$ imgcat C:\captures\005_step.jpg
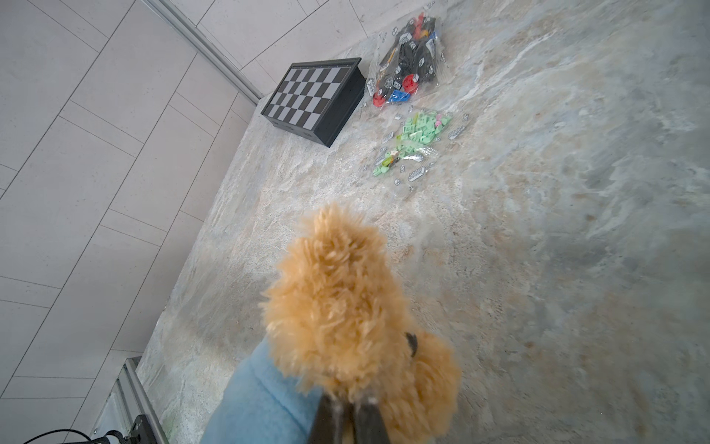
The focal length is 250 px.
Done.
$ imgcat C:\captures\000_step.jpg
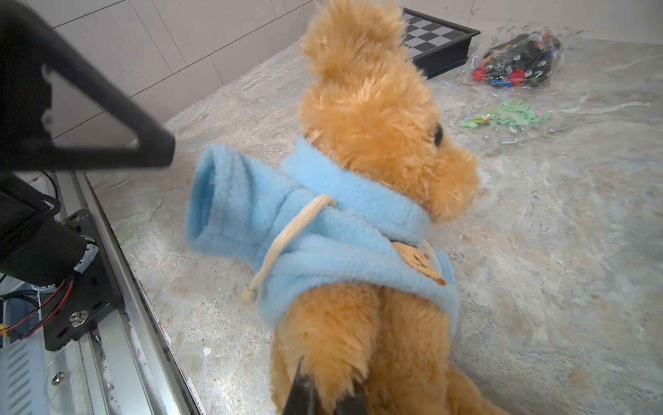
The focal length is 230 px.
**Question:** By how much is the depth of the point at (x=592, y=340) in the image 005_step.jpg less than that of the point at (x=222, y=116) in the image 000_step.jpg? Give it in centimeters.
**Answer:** 30.7 cm.

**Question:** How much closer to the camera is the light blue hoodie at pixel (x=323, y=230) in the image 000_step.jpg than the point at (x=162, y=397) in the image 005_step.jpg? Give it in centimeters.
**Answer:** 33.2 cm.

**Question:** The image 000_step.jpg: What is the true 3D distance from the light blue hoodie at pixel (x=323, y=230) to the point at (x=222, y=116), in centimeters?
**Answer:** Roughly 45.3 cm.

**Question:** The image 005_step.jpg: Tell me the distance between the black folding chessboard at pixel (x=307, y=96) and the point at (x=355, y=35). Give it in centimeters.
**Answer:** Roughly 18.4 cm.

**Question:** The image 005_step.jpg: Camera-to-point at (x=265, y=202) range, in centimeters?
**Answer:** Roughly 47.1 cm.

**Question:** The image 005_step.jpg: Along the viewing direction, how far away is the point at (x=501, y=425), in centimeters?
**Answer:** Roughly 16.3 cm.

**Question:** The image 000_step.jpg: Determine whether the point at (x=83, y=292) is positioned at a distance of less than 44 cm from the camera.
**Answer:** Yep.

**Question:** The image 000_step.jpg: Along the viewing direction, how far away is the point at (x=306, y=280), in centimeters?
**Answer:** Roughly 9.1 cm.

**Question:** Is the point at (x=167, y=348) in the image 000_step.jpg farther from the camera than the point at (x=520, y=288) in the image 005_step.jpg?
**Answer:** Yep.

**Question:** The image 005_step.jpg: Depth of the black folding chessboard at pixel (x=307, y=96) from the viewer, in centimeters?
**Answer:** Roughly 44.5 cm.

